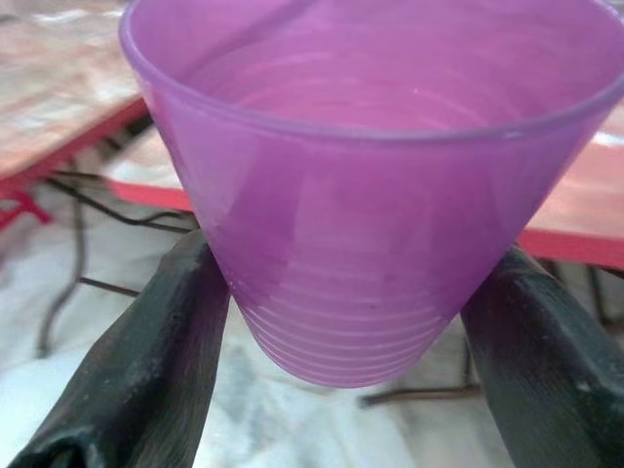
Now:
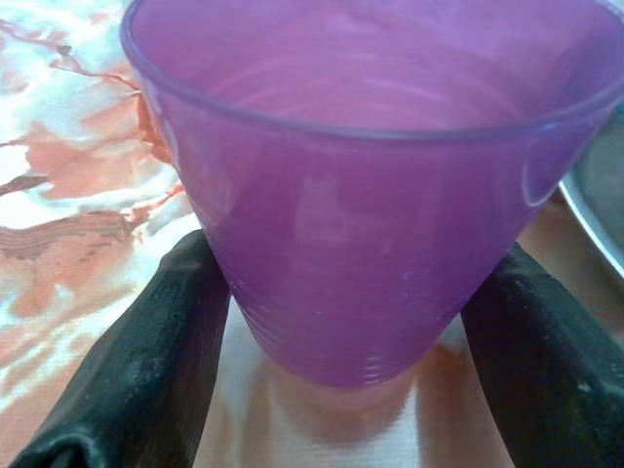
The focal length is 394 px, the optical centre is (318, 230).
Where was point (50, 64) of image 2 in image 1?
hidden
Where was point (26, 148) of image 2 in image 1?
hidden
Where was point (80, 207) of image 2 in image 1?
hidden
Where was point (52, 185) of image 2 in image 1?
hidden
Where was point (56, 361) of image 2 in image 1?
hidden
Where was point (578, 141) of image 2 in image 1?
on the gripper
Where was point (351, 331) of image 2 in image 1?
on the gripper
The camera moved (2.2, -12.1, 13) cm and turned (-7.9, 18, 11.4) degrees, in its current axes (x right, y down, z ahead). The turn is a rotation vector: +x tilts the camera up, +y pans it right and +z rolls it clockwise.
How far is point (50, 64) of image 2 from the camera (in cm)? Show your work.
In image 1: hidden, so can't triangulate
Estimated depth: about 23.0 cm
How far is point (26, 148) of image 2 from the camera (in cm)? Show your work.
In image 1: hidden, so can't triangulate
Estimated depth: about 17.9 cm
